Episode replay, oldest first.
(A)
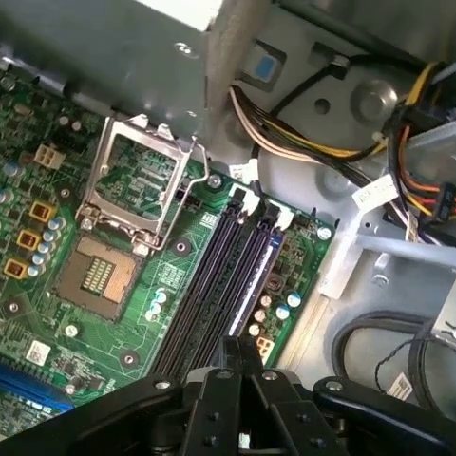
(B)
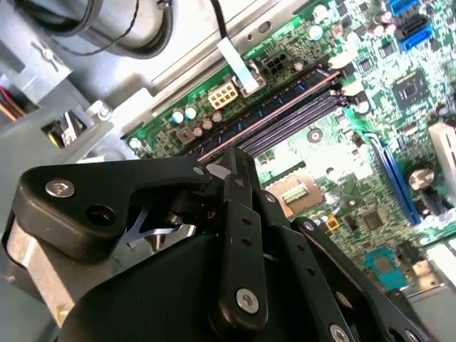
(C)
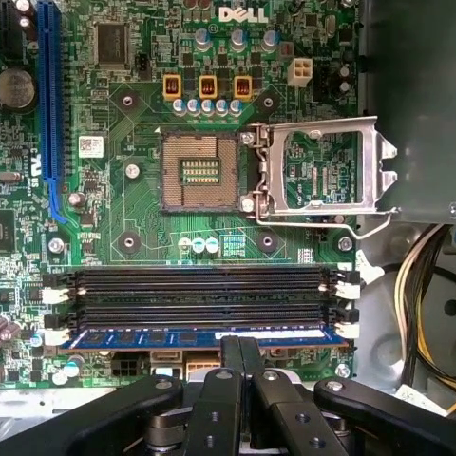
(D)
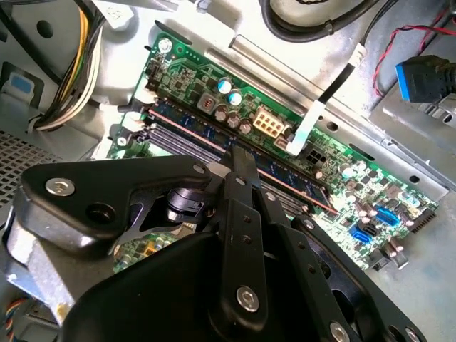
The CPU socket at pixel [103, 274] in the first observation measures 41 mm across.
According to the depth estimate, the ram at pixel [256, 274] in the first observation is 204 mm from the camera.
